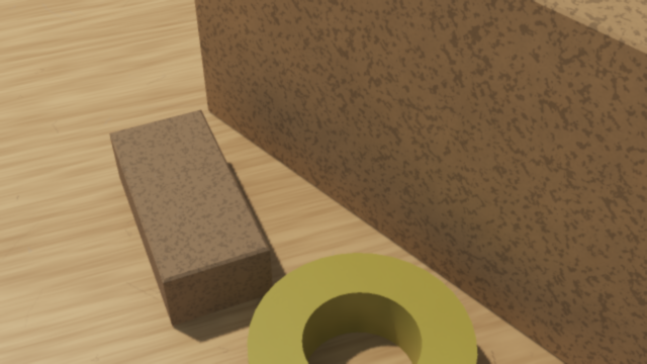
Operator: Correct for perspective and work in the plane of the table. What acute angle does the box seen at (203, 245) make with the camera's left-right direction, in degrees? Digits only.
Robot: 67
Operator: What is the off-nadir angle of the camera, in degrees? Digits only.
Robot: 45
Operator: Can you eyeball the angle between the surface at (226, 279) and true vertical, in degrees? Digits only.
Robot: 0
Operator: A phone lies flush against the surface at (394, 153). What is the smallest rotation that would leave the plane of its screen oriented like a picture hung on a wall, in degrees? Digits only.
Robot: 0
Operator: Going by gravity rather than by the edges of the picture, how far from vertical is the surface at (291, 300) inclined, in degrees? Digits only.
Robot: 90
